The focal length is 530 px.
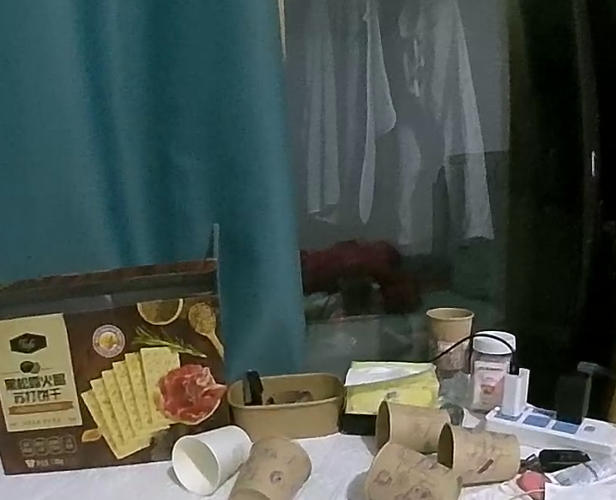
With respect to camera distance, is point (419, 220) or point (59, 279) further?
point (419, 220)

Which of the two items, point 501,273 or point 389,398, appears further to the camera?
point 501,273

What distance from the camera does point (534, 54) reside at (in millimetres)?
1252

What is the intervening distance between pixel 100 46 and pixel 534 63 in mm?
1068

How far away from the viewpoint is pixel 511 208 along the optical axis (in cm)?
137.4

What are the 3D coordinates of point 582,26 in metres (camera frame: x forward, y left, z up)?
(1.082, -0.648, 0.585)

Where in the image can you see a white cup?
[210, 460]

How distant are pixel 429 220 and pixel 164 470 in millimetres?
996

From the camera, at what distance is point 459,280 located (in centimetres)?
147.1

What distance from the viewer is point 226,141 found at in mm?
726

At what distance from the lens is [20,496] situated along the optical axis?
1.784ft

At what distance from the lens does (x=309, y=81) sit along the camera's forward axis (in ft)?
3.794

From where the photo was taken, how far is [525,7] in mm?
1258

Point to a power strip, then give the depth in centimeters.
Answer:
(552, 430), 61.8 centimeters

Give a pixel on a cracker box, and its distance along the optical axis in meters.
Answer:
[105,378], 0.626 meters

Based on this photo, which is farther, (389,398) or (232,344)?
(232,344)

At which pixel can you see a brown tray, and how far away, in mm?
(283,412), 694 mm

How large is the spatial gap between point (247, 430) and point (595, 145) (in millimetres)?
1015

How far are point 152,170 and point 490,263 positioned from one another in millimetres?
1030

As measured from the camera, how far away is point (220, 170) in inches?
29.11

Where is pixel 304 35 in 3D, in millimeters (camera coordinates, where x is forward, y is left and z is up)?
(1133, 6, 493)
